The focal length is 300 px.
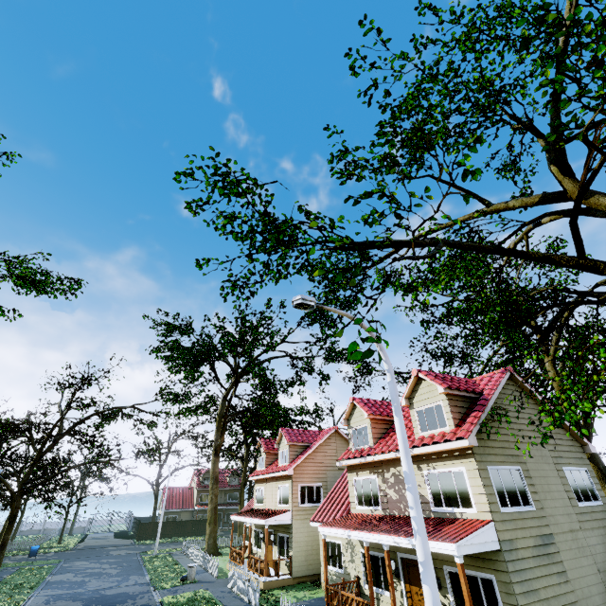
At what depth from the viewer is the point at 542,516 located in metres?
11.0

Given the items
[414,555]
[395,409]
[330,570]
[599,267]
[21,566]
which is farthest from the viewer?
[21,566]

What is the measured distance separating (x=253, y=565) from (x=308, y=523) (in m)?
4.46

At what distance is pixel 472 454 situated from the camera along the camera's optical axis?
10.9 meters

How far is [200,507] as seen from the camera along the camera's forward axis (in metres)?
51.0

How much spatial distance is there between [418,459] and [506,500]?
10.4ft

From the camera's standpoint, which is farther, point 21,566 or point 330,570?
point 21,566

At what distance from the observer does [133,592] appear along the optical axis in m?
19.5

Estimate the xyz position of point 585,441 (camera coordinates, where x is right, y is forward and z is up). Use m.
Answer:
(13.30, 14.26, -6.53)

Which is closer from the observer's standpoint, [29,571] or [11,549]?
[29,571]

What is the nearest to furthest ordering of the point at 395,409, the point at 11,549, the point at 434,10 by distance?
the point at 395,409 → the point at 434,10 → the point at 11,549

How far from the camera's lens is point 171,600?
17.2 meters

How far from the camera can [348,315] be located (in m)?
7.19

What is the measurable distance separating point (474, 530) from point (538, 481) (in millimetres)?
4561

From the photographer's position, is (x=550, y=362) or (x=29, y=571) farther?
(x=29, y=571)

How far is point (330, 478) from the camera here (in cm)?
2345

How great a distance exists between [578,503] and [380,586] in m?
8.92

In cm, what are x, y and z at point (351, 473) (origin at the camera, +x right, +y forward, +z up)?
(265, 1647, -929)

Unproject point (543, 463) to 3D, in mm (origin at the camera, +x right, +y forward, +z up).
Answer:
(9941, 12500, -6621)

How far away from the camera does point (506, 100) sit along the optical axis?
1030cm

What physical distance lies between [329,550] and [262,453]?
11.2m

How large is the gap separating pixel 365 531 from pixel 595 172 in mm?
13543

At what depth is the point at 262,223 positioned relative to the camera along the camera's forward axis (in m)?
8.92
